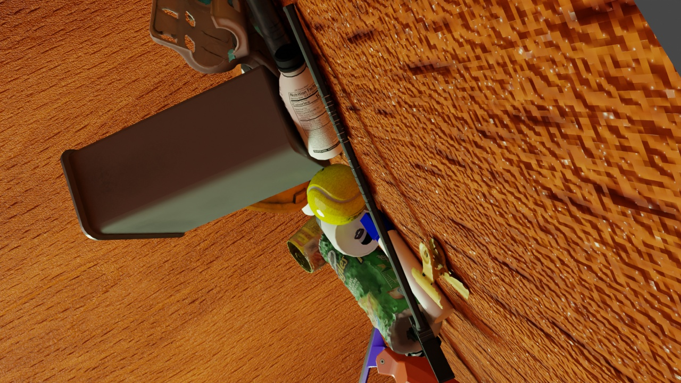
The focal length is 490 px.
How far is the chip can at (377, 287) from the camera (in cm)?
63.3
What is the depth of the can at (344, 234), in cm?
60.7
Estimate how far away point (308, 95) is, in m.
0.414
